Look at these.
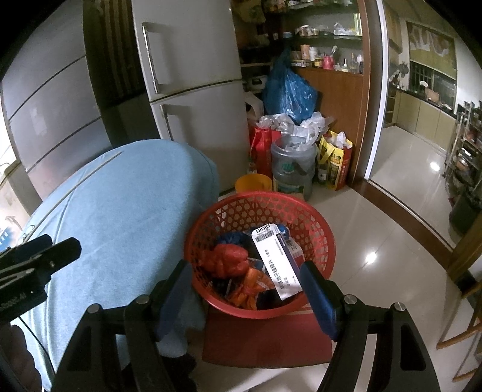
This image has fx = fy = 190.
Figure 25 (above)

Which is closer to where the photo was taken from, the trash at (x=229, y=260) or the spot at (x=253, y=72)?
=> The trash at (x=229, y=260).
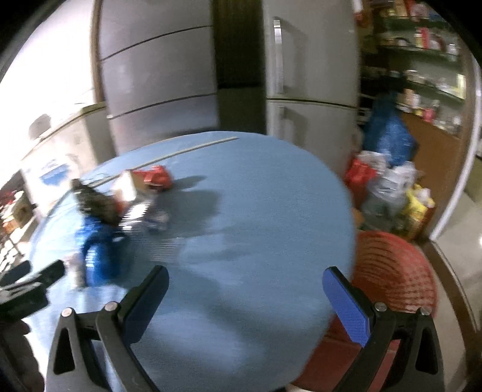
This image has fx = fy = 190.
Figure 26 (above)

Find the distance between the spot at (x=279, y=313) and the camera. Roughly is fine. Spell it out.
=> Seventeen centimetres.
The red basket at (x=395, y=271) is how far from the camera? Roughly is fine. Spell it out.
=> Thirty centimetres.
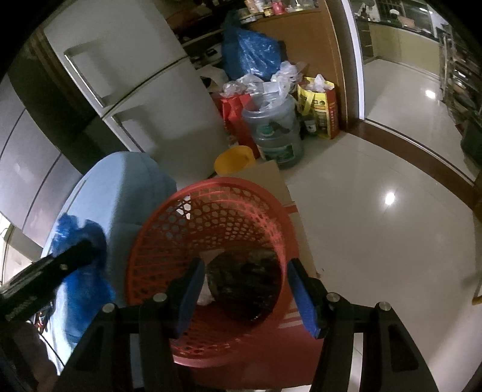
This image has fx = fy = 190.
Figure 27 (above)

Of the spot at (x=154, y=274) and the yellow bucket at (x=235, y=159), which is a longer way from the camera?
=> The yellow bucket at (x=235, y=159).
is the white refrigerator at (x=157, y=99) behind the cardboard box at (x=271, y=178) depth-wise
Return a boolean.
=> True
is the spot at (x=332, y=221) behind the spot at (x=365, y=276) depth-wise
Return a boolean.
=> True
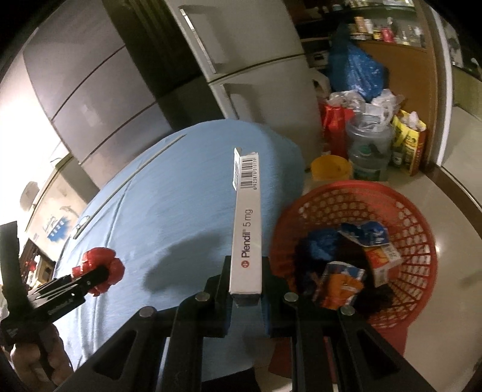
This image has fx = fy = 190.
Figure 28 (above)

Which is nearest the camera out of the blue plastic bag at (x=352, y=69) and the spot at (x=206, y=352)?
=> The spot at (x=206, y=352).
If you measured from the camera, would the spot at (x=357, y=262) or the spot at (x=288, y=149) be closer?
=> The spot at (x=357, y=262).
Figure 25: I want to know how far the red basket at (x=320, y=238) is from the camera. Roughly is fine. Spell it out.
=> Thirty-one centimetres.
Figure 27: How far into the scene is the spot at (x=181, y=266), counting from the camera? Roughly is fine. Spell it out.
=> Thirty-one centimetres.
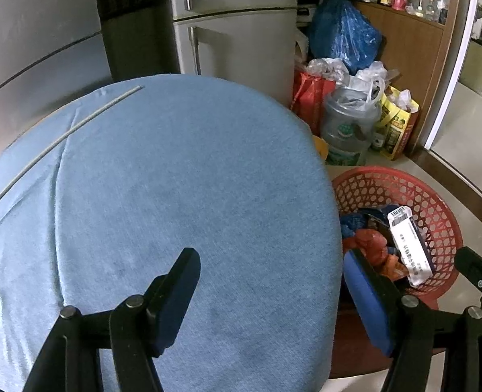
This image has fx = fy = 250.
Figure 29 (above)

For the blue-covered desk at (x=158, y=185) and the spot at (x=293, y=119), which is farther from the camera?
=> The spot at (x=293, y=119).
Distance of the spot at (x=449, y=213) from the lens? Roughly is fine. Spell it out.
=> Thirty centimetres.
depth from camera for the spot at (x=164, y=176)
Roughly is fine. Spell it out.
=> Thirty-two centimetres.
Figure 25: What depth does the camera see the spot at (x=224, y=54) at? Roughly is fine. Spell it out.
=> Seventy centimetres.
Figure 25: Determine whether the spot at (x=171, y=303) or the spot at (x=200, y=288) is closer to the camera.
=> The spot at (x=171, y=303).
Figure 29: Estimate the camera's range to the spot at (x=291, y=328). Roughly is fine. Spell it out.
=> Eighteen centimetres.
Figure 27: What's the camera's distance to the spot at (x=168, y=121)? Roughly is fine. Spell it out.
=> Seventy-nine centimetres.
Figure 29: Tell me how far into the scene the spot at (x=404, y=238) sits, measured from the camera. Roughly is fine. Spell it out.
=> Thirty-one centimetres.
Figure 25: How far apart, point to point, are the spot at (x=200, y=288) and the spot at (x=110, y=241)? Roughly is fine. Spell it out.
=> Eighteen centimetres.
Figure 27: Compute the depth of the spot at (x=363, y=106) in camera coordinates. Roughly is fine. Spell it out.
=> Ninety centimetres.
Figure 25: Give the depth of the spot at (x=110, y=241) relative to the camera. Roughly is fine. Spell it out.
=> Twenty-five centimetres.
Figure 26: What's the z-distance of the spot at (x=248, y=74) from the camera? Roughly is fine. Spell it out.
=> One hundred seventeen centimetres.
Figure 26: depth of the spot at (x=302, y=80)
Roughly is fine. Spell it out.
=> Sixty-eight centimetres.
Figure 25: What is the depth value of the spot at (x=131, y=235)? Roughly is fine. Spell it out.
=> Twenty-six centimetres.
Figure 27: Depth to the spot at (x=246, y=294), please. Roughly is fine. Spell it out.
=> Twenty-four centimetres.
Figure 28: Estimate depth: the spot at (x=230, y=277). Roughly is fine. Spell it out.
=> Eight centimetres.
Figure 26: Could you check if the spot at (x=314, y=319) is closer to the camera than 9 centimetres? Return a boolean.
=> False
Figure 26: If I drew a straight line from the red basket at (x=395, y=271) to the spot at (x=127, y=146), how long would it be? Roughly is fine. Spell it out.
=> One hundred sixteen centimetres.
